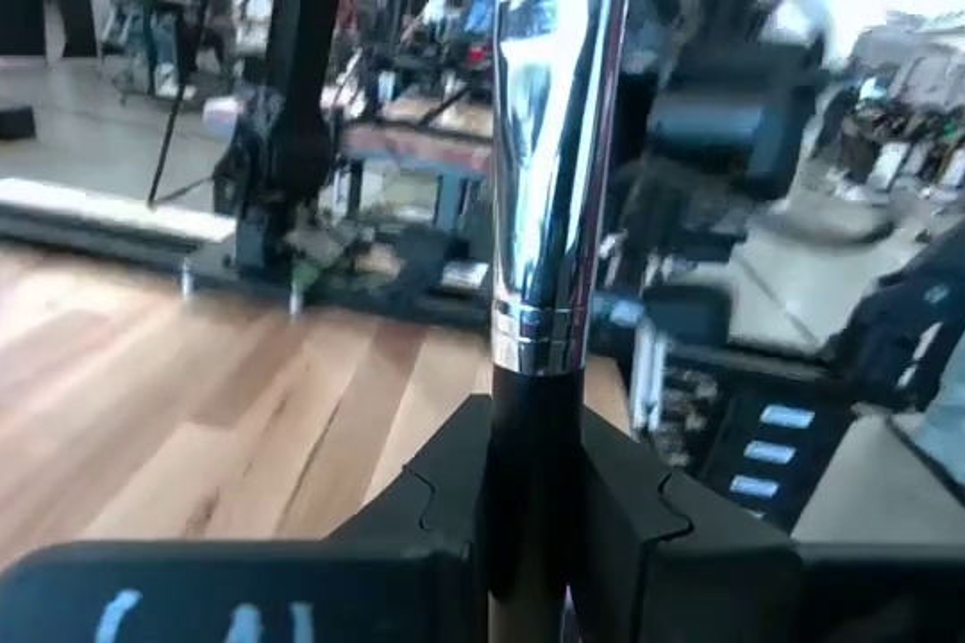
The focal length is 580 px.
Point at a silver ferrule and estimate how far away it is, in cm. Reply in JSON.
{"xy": [556, 43], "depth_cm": 6.4}
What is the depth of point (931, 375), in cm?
51.9
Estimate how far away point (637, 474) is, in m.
0.074
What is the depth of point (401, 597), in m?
0.035
